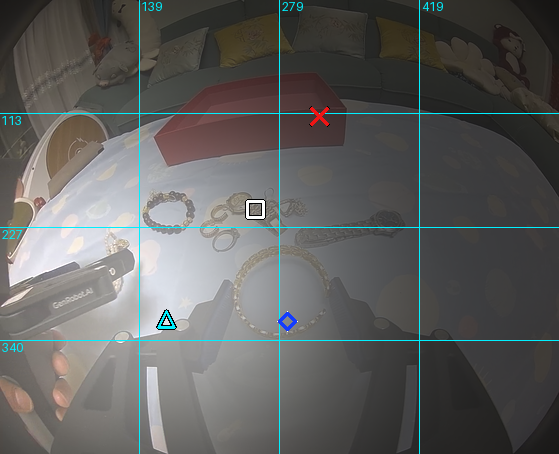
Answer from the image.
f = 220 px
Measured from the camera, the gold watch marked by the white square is nineteen centimetres away.
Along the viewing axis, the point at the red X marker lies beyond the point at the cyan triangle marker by eight centimetres.
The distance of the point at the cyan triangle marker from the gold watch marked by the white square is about twelve centimetres.
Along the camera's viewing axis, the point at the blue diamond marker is thirteen centimetres out.
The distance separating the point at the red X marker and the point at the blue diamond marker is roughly twenty-one centimetres.
